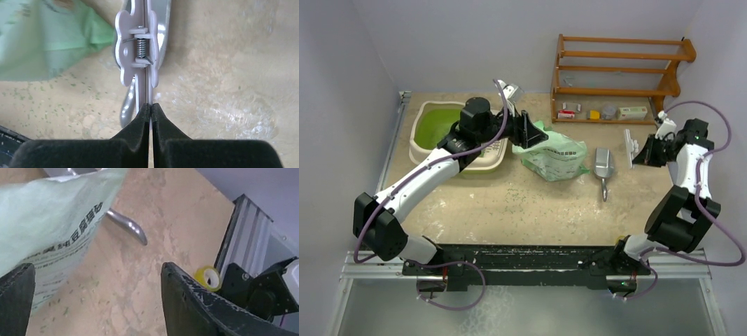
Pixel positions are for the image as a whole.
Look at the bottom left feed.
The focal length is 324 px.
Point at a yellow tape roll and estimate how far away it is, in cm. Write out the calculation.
Position in the image: (208, 277)
Edge pixels: (199, 268), (219, 288)
Apparent size = √((219 − 199)² + (288 − 268)²) = 28 px
Actual size ≈ 5.2 cm
Distance = focal length × actual size / apparent size = 324 × 5.2 / 28 = 60.2 cm
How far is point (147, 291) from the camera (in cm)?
51.9
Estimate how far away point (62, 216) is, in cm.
25.7
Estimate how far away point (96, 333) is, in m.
0.45
